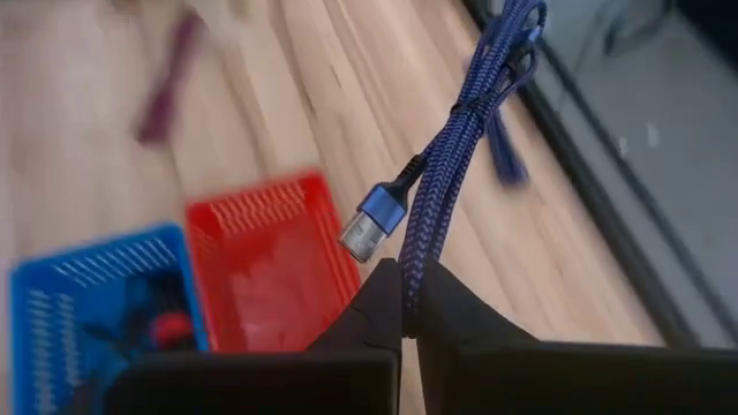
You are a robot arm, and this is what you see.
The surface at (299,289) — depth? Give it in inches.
13.0 inches.
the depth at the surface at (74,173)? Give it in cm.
34.4 centimeters.
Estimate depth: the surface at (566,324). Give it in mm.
353 millimeters.
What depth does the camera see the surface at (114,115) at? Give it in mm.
371 millimeters.
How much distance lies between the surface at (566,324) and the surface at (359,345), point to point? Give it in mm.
361 millimeters.
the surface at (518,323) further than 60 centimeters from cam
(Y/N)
N.
